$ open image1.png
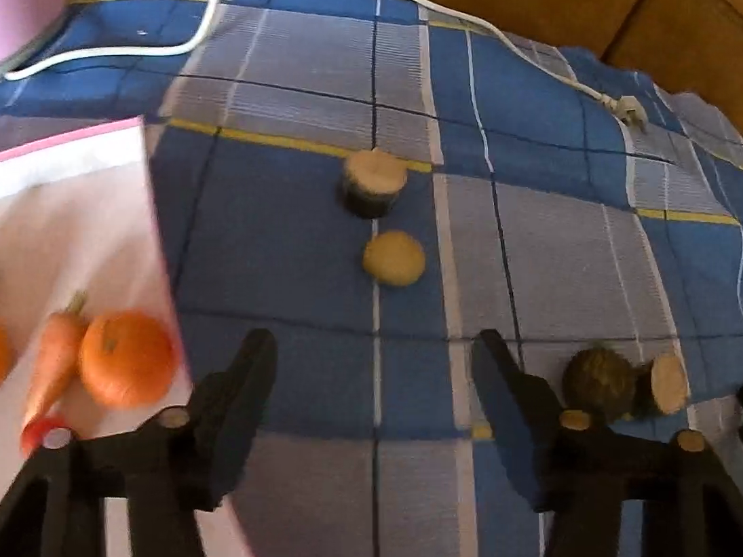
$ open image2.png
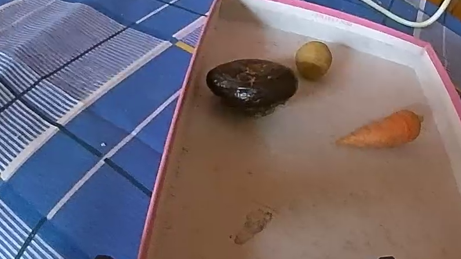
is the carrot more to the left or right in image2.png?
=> right
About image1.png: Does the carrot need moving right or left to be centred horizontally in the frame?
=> right
